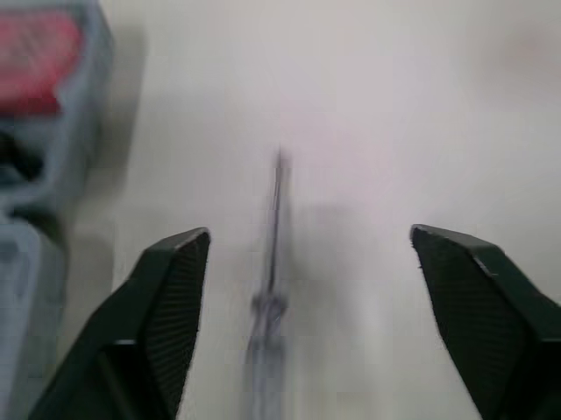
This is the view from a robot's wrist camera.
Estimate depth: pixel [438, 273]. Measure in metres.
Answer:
approx. 0.086 m
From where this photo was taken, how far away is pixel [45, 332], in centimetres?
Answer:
approx. 11.7 cm
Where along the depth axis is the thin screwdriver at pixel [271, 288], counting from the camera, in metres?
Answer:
approx. 0.126 m
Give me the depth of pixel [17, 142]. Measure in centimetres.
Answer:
approx. 15.0 cm
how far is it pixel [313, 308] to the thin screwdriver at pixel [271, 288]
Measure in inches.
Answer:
approx. 0.7 in
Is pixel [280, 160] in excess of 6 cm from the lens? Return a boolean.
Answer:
true
